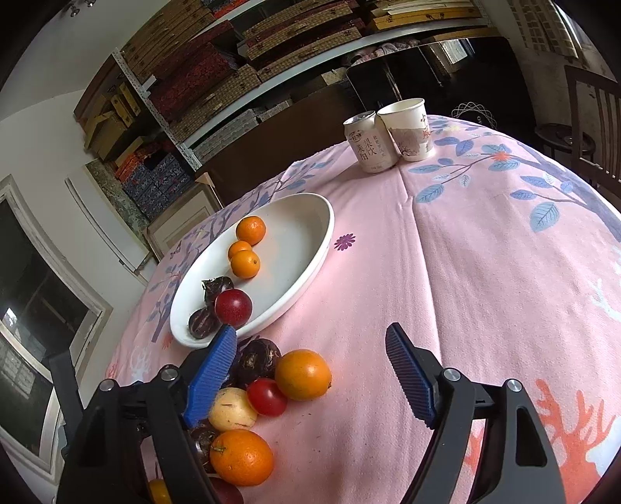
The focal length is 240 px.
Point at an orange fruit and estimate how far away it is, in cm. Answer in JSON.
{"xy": [251, 228], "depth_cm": 33.6}
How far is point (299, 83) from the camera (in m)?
1.008
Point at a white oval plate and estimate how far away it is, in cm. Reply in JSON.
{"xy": [292, 252], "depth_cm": 29.1}
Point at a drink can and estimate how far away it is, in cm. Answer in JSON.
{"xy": [367, 135], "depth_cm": 30.1}
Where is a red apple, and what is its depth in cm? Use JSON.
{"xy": [233, 305], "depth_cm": 22.0}
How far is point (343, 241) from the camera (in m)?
0.263
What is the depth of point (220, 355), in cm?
9.4
